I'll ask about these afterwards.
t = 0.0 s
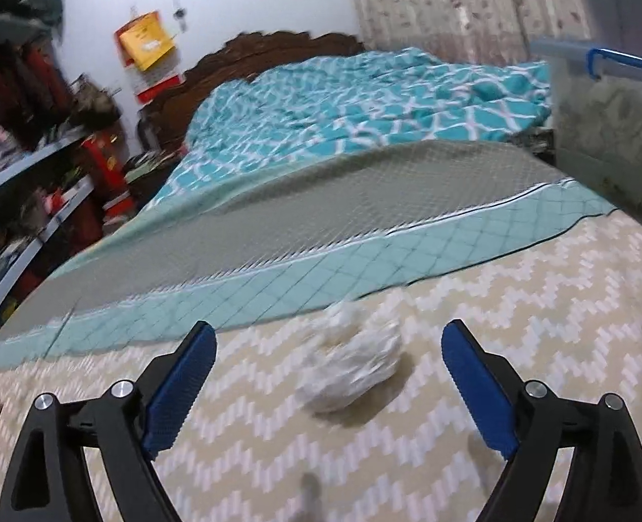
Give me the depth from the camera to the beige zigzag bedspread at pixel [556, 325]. 167 mm.
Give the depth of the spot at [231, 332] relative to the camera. 256 mm.
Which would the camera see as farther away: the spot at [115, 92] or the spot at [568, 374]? The spot at [115, 92].
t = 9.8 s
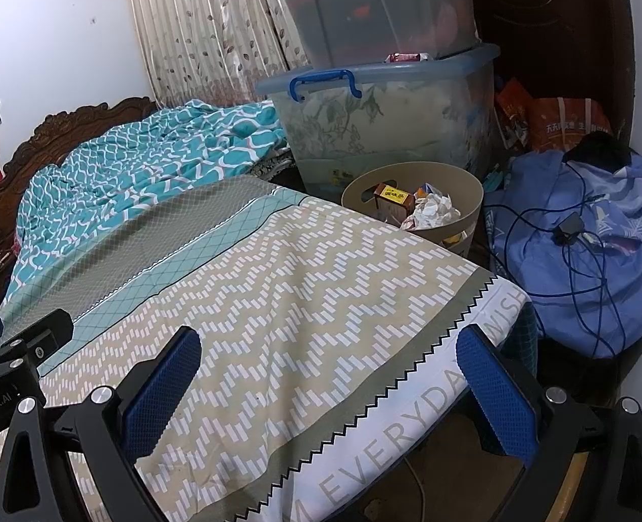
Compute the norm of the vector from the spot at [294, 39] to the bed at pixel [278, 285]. 1342 mm.
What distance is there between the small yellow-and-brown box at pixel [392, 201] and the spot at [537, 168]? 523 mm.
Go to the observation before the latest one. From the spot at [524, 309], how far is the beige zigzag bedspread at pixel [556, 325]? 29 mm.
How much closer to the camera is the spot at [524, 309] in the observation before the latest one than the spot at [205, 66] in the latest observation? 1370 mm.
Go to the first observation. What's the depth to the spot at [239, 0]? 1650 mm.
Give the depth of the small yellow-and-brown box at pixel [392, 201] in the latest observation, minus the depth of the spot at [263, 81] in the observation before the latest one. -1366 mm.
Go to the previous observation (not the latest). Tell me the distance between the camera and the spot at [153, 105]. 1849 mm.
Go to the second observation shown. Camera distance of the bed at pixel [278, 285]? 304 mm.
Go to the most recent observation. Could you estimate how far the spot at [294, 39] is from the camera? 1158 mm.
